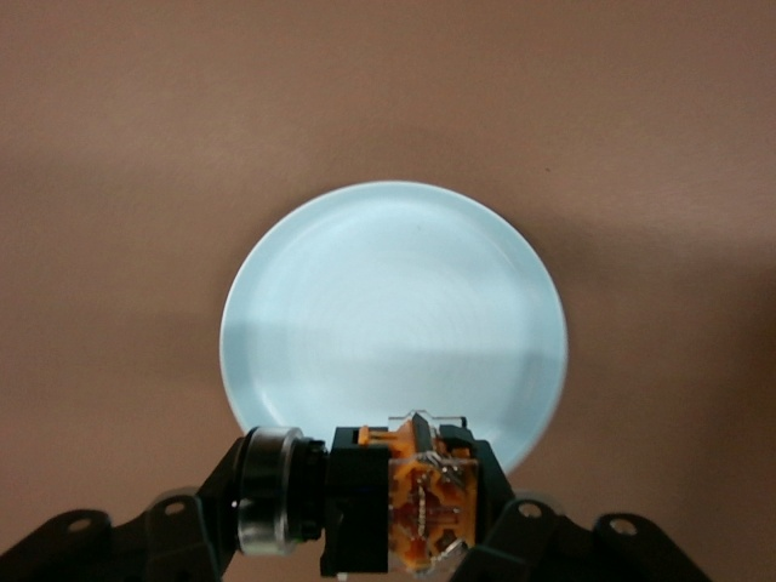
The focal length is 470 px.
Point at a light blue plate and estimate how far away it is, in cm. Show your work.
Pixel: (392, 300)
Edge pixels: (230, 291), (565, 342)
Size in the image = sqrt((565 - 230)^2 + (342 - 291)^2) = 339 px
True size: about 18.1 cm
Distance from the camera = focal length * true size / size in the image = 470 * 18.1 / 339 = 25.1 cm
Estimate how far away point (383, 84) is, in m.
0.24
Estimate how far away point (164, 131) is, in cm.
24.8
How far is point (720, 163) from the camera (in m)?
0.25
